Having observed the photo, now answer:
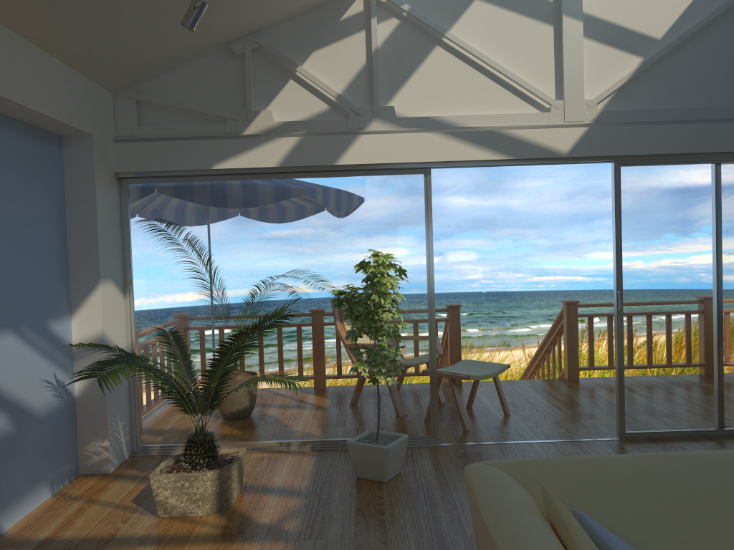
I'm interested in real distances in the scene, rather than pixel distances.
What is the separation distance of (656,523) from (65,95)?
12.0 ft

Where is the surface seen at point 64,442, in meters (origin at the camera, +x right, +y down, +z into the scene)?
(-1.89, 1.05, 3.98)

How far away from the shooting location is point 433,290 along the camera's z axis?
14.8ft

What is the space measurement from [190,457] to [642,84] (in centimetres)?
386

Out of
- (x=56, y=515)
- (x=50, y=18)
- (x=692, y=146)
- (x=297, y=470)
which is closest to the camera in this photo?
(x=50, y=18)

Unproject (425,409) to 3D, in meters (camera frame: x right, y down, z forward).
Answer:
(0.42, 0.97, 4.57)

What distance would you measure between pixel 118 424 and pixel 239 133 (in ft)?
7.09

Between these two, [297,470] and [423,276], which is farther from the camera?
[423,276]

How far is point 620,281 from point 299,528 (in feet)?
9.02

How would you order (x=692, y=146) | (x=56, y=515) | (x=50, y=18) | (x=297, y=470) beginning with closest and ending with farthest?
(x=50, y=18)
(x=56, y=515)
(x=297, y=470)
(x=692, y=146)

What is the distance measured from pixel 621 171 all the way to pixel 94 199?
356 cm

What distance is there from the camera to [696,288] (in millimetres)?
4484

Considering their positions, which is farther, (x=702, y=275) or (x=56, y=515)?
(x=702, y=275)

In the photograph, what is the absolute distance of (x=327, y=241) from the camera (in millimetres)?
4524

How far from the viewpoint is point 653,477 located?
6.94 feet

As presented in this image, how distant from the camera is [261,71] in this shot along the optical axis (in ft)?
14.6

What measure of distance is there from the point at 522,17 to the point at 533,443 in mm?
2995

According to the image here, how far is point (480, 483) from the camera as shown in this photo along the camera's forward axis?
204 centimetres

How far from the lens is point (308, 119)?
14.7ft

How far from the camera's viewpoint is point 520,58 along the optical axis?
445 cm

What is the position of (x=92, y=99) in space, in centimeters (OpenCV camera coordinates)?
(-176, -113, 408)

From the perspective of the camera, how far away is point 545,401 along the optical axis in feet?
18.7
